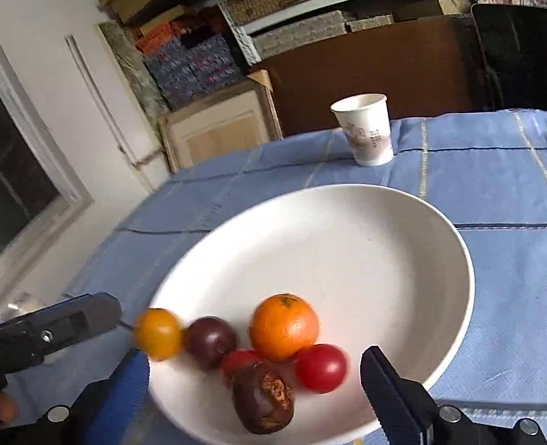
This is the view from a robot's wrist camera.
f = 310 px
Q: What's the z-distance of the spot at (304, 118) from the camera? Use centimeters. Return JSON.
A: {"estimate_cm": 126.2}
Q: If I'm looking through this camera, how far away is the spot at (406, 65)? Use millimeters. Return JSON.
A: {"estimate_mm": 967}
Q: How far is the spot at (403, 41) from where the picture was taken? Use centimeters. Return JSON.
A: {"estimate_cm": 92.1}
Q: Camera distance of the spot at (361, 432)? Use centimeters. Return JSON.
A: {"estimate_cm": 11.3}
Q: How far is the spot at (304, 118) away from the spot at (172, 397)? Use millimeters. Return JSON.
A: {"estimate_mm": 1239}
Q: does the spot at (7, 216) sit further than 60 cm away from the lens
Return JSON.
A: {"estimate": true}
